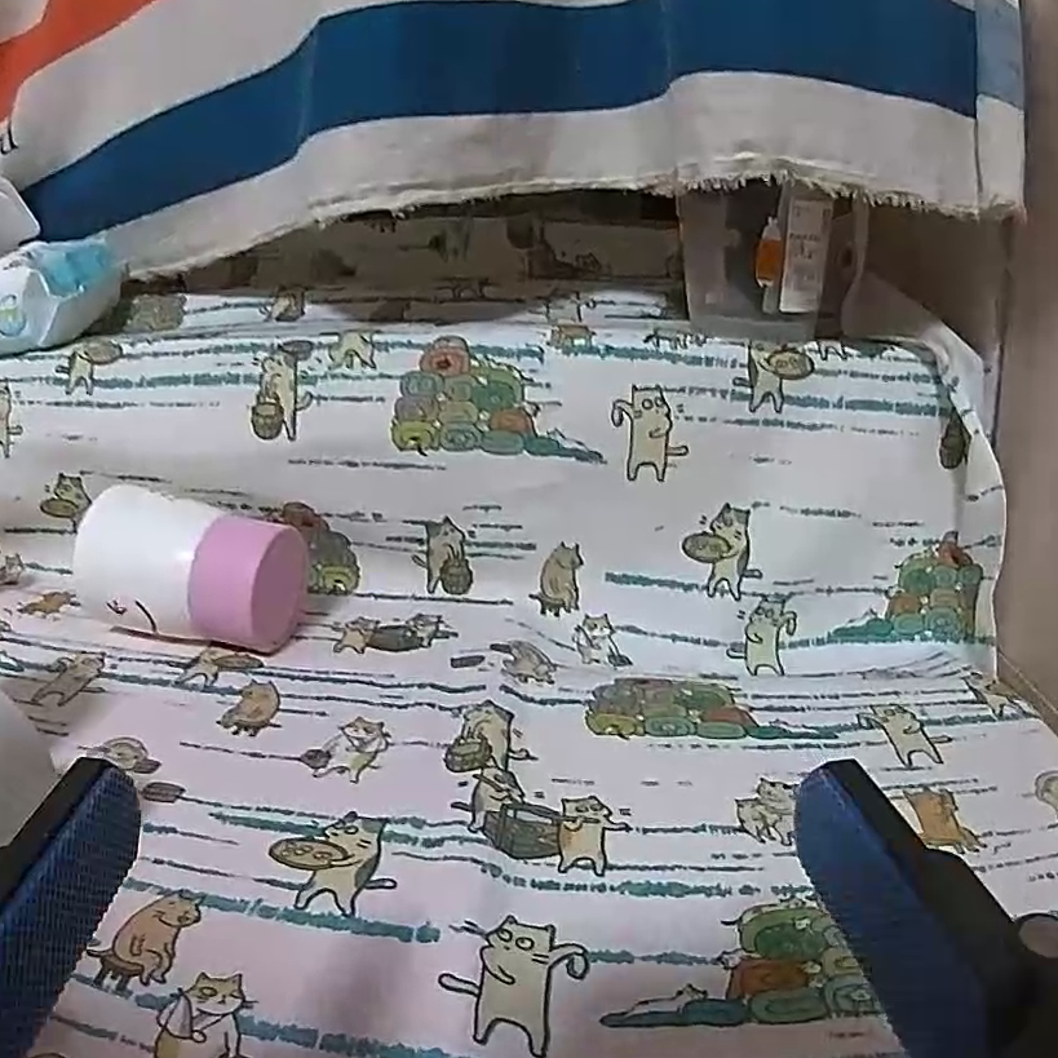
The white-and-pink cup located at (193, 584) width? A rough figure will do.
That'd be about 7 centimetres.
I'm trying to tell which is farther from the camera, the cat-print cloth located at (600, 569) or the white-and-pink cup located at (193, 584).
Probably the cat-print cloth.
